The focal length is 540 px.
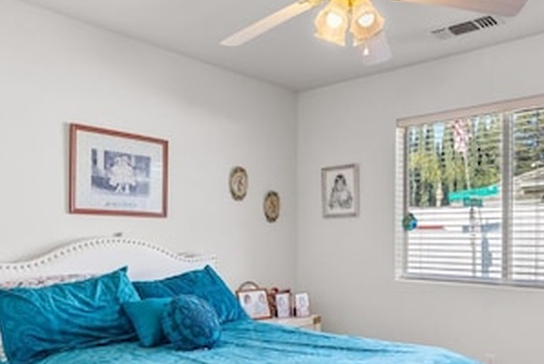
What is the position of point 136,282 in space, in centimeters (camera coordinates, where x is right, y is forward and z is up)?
(-82, 321, -61)

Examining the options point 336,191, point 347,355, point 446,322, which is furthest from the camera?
point 336,191

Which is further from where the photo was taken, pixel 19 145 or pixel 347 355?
pixel 19 145

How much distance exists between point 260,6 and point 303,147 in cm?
177

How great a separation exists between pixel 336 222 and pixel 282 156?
2.42 feet

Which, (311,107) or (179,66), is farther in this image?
(311,107)

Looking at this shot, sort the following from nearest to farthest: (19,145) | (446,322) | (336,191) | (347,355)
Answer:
(347,355) → (19,145) → (446,322) → (336,191)

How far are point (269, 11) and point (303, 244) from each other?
2.10m

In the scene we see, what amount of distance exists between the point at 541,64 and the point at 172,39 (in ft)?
7.72

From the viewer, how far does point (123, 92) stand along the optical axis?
3563mm

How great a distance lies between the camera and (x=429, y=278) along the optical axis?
3887 mm

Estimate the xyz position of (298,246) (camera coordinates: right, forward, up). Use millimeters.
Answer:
(232, 4668, -568)

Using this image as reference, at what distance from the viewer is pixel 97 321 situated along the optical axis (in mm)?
2668

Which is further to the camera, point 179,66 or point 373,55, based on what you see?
point 179,66

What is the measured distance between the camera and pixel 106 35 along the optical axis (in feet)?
11.5

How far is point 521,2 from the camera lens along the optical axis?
210 centimetres

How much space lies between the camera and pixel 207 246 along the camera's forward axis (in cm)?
397

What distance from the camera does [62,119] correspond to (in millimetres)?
3240

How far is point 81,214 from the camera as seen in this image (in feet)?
10.8

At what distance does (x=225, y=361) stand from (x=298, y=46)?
2218 mm

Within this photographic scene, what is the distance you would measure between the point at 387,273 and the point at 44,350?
8.30 feet

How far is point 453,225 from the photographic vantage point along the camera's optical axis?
3844 millimetres

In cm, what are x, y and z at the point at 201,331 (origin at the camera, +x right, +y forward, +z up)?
(-34, 258, -74)
